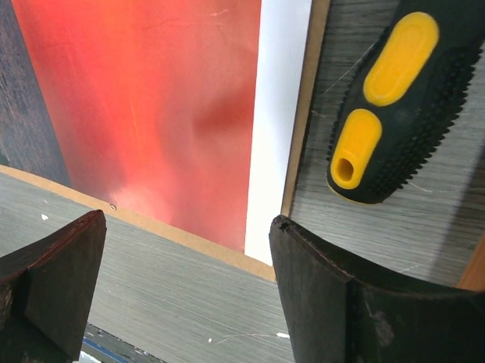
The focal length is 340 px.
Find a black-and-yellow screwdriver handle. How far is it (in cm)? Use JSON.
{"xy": [404, 99], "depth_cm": 8.9}
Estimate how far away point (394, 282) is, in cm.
7.1
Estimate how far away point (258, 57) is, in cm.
12.6
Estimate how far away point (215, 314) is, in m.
0.262
